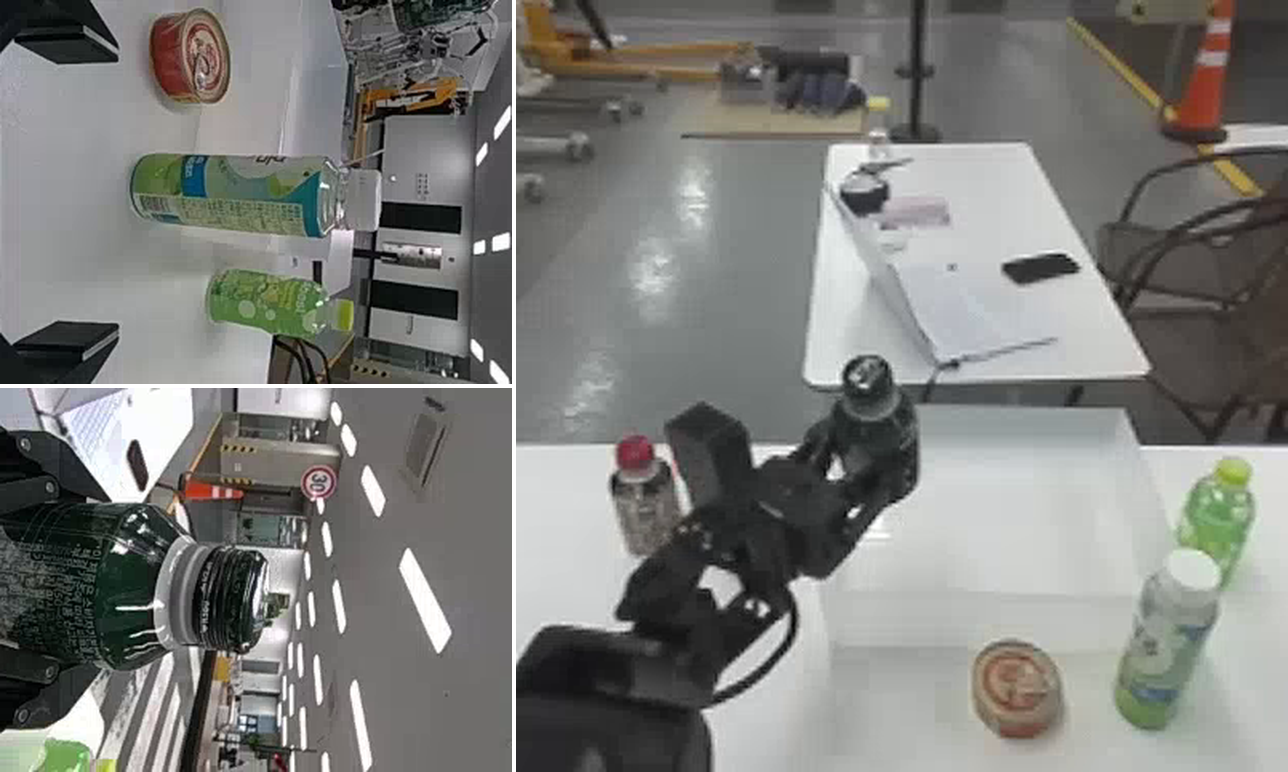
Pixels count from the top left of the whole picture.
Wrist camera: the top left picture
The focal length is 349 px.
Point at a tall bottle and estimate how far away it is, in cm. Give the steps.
Pixel: (232, 195)
Opposite edges: (131, 191), (379, 199)
Size in the image = sqrt((379 - 131)**2 + (199 - 191)**2) = 248 px
Actual size ~ 18.7 cm
Depth = focal length * actual size / size in the image = 349 * 18.7 / 248 = 26.3 cm
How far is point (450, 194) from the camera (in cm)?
914.6
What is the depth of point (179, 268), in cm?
33.8
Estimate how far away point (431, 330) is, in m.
9.376
